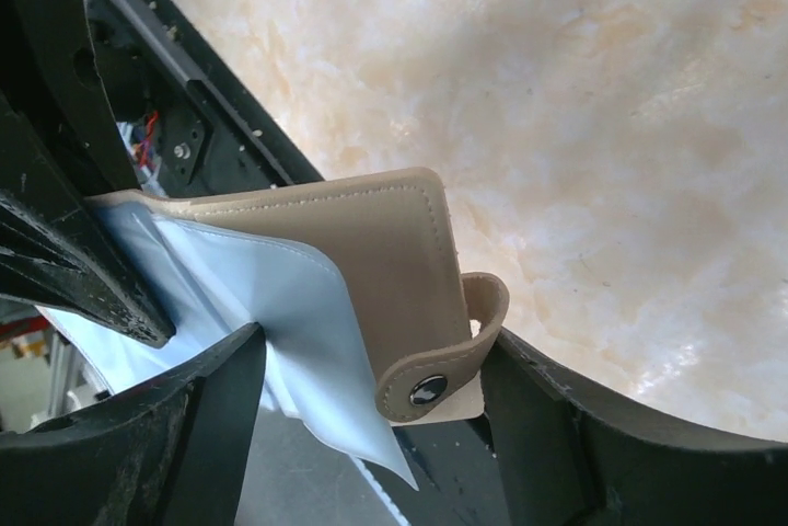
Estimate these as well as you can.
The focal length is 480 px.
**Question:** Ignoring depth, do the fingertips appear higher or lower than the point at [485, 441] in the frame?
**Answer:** In the frame, the fingertips appear higher than the point at [485, 441].

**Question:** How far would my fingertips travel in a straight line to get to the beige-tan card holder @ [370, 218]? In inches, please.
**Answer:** I'd put it at 2.1 inches.

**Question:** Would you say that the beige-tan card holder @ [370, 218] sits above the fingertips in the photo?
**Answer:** Yes.

